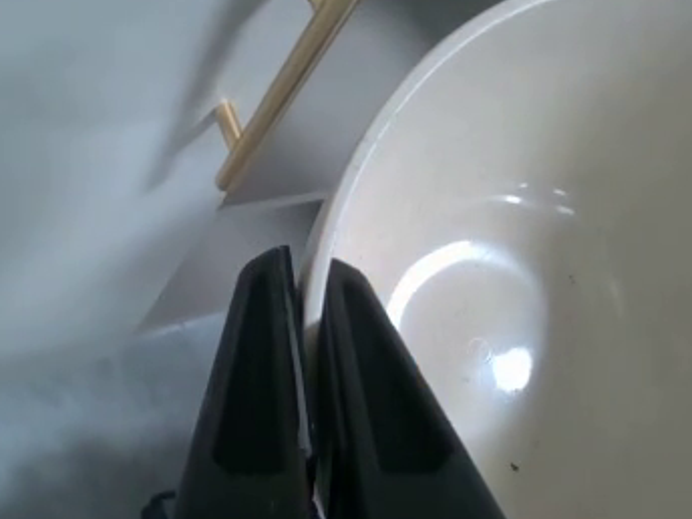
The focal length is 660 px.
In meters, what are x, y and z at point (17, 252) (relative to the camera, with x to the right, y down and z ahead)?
(-0.182, -0.005, 0.344)

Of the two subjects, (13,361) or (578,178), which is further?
(13,361)

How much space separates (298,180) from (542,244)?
1.207ft

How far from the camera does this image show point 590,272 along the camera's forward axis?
19.5 cm

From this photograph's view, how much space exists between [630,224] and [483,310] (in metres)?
0.045

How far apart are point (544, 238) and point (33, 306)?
380mm

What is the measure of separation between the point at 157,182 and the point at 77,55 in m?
0.132

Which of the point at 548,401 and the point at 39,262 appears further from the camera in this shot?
the point at 39,262

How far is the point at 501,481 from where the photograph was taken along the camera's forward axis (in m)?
0.183

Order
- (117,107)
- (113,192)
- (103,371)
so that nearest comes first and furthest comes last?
1. (117,107)
2. (113,192)
3. (103,371)

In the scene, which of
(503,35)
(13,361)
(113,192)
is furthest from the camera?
(13,361)

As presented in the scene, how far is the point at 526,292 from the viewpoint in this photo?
193 millimetres

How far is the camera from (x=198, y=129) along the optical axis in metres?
0.300

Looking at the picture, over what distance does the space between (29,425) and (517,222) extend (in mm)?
692

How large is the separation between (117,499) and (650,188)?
28.01 inches

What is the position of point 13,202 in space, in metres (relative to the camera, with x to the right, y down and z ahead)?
(-0.152, -0.027, 0.284)

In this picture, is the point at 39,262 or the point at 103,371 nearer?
the point at 39,262

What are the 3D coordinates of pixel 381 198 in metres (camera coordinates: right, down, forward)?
(0.007, -0.014, 0.153)

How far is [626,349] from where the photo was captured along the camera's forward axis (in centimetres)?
19.4

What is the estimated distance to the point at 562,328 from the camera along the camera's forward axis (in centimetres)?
19.5

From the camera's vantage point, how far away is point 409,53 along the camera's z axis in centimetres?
66.0

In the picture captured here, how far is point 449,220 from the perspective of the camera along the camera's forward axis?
180 millimetres

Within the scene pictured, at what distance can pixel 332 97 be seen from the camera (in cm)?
59.6
